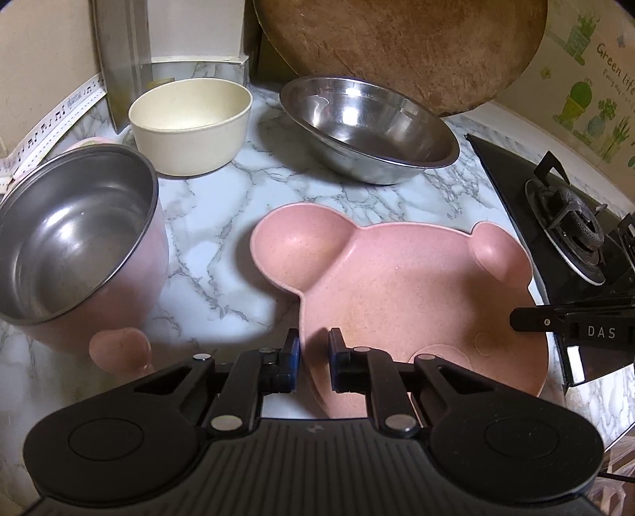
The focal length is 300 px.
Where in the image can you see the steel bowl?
[369,131]

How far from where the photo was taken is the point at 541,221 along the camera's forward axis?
0.319m

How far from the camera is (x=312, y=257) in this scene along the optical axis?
0.650ft

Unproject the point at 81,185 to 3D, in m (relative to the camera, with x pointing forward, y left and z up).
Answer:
(0.151, 0.158, 0.054)

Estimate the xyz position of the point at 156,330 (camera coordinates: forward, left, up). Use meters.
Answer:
(0.166, 0.099, -0.042)

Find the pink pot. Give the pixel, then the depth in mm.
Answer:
[76, 246], 158 mm

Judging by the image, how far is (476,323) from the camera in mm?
205

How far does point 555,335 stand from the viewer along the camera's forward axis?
0.226m

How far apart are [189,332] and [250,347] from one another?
0.040m

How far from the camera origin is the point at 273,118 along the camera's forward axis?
1.069 feet

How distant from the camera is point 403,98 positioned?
31.7 cm

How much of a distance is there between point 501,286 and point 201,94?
34.0 cm

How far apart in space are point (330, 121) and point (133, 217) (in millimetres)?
244

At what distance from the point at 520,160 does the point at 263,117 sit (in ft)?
1.481

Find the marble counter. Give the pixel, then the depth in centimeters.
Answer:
(222, 254), 20.7 centimeters

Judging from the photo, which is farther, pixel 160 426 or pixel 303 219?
pixel 303 219

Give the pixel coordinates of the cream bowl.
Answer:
(191, 123)

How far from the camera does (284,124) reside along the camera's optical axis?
1.053ft

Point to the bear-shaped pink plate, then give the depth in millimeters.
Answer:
(401, 302), 203 millimeters

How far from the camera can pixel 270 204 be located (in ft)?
0.799

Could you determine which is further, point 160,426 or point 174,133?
point 174,133

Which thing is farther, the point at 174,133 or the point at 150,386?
the point at 174,133
